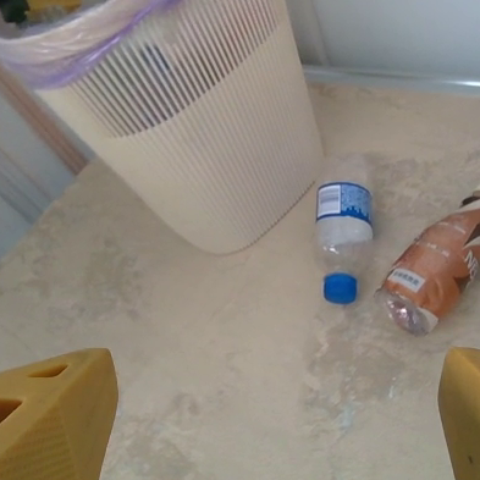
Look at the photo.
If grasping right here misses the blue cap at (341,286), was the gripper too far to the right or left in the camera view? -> Left.
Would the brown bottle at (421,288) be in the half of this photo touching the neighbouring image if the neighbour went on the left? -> No.
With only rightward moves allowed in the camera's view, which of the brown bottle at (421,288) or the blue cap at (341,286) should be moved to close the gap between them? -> The blue cap.
